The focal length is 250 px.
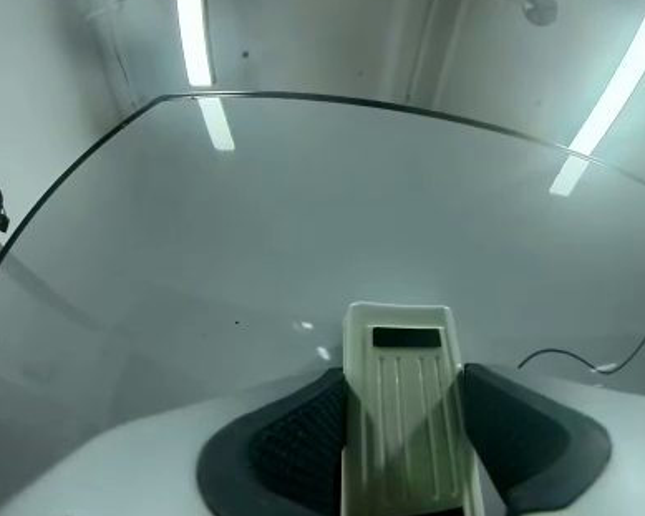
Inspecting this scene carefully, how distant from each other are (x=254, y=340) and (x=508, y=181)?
0.955 feet

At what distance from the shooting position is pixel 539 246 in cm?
16.6

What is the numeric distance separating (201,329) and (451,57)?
223.2cm

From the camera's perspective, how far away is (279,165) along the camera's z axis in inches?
10.06

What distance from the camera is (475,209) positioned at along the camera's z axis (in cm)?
19.8

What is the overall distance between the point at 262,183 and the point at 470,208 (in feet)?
0.647

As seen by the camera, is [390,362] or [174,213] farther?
[174,213]

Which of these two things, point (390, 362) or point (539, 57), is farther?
point (539, 57)

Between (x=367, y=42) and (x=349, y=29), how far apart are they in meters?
0.176

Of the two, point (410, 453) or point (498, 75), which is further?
point (498, 75)

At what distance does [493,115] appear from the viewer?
5.590 feet

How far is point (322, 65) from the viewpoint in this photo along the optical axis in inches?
71.44

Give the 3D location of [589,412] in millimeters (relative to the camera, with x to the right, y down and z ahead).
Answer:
(68, 45, 36)

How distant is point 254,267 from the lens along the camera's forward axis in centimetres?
18.1

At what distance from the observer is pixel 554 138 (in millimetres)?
1620

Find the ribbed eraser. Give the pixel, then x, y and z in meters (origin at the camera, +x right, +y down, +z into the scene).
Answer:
(403, 443), at (0.026, 0.071, 0.079)

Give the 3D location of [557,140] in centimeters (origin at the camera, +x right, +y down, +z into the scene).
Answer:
(225.5, -121.1, 161.4)

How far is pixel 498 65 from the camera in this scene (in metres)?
1.355
